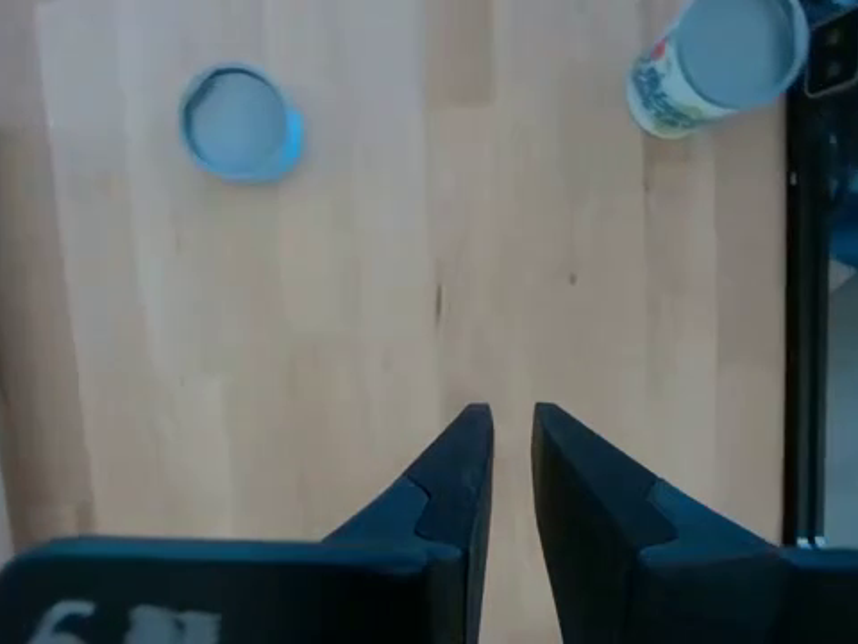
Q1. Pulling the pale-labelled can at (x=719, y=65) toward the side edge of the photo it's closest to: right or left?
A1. right

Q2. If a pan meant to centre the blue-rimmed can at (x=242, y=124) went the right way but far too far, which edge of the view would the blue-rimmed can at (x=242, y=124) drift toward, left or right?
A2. right

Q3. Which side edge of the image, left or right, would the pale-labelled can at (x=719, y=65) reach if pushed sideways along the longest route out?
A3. left

